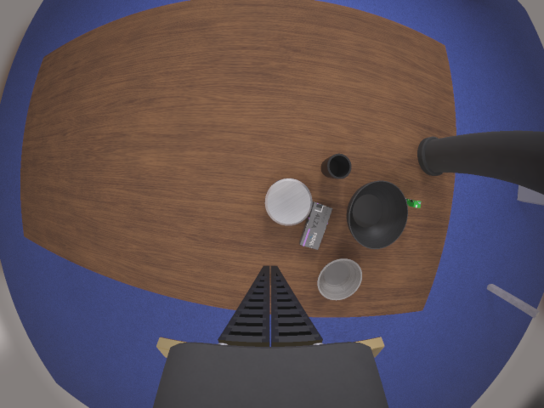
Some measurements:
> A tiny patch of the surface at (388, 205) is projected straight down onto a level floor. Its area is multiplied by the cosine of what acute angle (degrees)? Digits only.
51
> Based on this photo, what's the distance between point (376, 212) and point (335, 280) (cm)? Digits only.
16.6
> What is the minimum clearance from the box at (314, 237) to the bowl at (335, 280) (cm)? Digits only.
3.4
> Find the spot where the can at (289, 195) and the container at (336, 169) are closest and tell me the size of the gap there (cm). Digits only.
4.2
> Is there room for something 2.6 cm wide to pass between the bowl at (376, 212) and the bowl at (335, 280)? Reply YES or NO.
YES
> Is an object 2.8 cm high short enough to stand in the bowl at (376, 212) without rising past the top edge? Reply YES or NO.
YES
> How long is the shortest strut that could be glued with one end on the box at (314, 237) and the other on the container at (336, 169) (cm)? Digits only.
5.3
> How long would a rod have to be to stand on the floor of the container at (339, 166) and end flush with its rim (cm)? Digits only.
6.0
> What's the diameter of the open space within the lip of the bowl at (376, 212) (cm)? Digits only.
12.1
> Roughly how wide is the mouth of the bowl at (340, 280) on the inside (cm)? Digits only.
8.7
